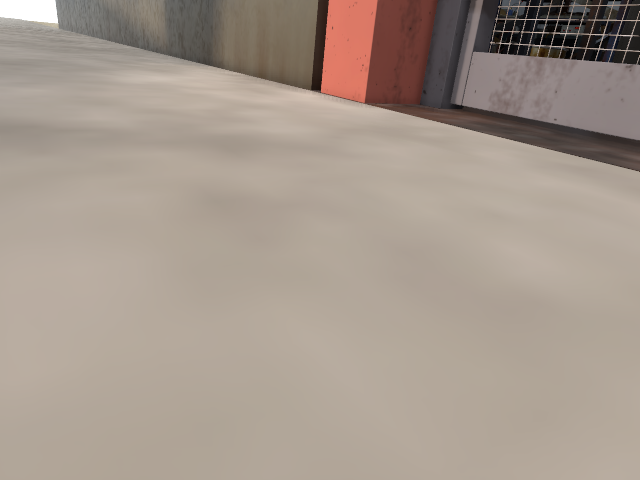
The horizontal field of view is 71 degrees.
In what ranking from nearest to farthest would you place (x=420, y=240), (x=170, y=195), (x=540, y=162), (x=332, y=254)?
1. (x=332, y=254)
2. (x=420, y=240)
3. (x=170, y=195)
4. (x=540, y=162)

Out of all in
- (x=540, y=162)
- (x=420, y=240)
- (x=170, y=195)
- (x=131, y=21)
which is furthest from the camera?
(x=131, y=21)

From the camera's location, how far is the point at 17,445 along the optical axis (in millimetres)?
109

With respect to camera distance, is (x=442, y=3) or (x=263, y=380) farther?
(x=442, y=3)

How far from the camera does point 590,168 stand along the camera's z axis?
49.1 cm

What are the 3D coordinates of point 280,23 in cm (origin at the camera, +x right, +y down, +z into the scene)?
(-9.7, -53.3, 109.6)

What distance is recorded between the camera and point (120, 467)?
0.348ft

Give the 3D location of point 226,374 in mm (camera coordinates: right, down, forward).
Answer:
(-29, 42, 139)

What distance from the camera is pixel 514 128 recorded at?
0.736 metres

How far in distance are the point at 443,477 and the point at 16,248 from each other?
19.8 centimetres

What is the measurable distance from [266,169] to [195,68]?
113.0 centimetres

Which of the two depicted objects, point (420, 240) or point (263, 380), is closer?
point (263, 380)

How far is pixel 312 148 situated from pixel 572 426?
0.364 meters

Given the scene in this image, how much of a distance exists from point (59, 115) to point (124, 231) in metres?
0.348

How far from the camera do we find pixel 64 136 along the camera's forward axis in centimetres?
40.4

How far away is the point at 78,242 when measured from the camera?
0.697 ft

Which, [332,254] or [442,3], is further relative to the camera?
[442,3]

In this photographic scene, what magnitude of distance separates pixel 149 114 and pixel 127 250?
0.393 meters

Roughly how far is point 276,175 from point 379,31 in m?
0.607

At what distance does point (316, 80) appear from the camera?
102.4 cm

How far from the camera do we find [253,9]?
120.1 cm

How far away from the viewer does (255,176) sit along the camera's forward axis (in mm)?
342

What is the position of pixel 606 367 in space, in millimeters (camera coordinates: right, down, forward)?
(103, 46, 160)
